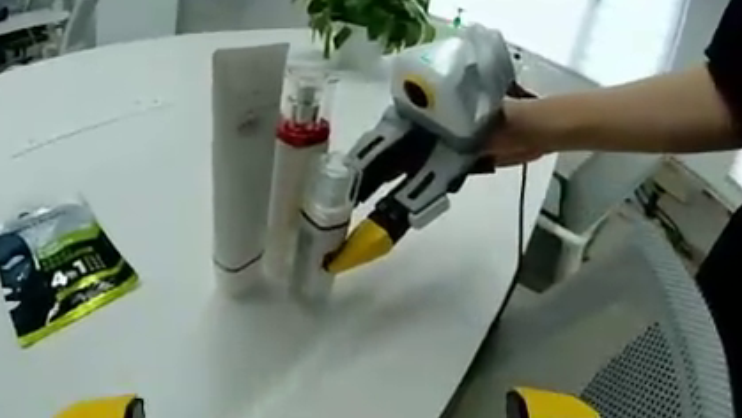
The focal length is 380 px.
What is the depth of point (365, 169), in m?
0.28
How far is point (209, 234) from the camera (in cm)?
34.3
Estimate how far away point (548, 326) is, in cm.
25.4
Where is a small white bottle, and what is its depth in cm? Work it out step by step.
Location: (328, 204)
Edge pixels: (300, 222), (346, 233)
Apparent size = √((346 − 300)² + (233 − 222)²) = 47 px
True size ≈ 3.2 cm
Depth = focal length × true size ÷ apparent size = 380 × 3.2 ÷ 47 = 25.9 cm
